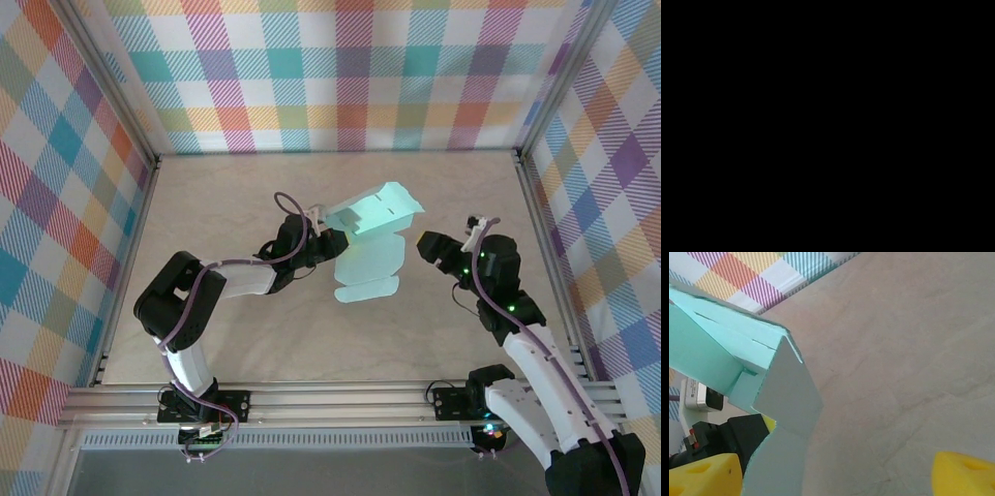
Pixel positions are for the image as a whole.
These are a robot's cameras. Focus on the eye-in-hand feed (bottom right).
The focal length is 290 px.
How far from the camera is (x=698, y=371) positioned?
239 millimetres

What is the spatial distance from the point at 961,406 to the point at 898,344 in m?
0.130

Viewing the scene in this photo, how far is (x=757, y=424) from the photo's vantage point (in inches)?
11.32

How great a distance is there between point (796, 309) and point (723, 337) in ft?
1.492

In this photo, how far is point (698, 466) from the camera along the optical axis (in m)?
0.083

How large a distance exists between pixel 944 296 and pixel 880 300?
11.3cm

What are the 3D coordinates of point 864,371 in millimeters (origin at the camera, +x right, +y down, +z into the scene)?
(46, -4, 421)

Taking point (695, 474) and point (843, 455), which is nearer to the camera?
point (695, 474)

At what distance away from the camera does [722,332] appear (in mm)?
199

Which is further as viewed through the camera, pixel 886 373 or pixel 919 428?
pixel 886 373

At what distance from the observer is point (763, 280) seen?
707 millimetres

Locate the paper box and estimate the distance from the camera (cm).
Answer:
(694, 338), 21.3 cm

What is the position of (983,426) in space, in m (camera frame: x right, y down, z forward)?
(0.145, 0.050, 0.280)

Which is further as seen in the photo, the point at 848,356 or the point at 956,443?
the point at 848,356

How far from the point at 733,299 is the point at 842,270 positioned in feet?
1.162

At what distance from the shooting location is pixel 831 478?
1.251ft

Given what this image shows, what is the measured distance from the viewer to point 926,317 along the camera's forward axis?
1.256 feet

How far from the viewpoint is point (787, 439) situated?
214 millimetres
